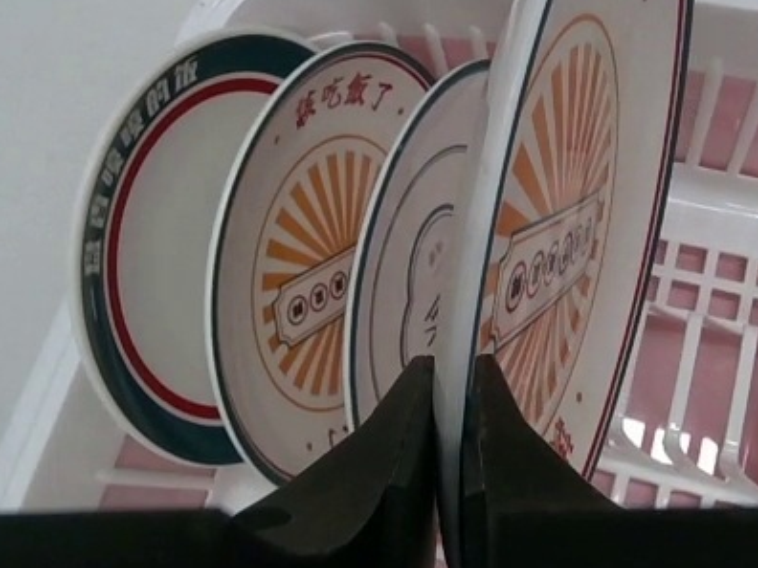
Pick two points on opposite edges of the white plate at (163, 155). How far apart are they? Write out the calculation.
True size ≈ 14.7 cm
Edges: (138, 436), (212, 34)
Apparent size = √((212 − 138)² + (436 − 34)²) = 409 px
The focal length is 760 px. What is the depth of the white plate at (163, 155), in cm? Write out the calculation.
Distance from the camera = focal length × true size ÷ apparent size = 760 × 14.7 ÷ 409 = 27.3 cm
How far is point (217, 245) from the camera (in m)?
0.23
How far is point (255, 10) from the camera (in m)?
0.31
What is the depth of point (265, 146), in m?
0.24
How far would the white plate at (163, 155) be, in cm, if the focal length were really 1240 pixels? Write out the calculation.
Distance from the camera = focal length × true size ÷ apparent size = 1240 × 14.7 ÷ 409 = 44.6 cm
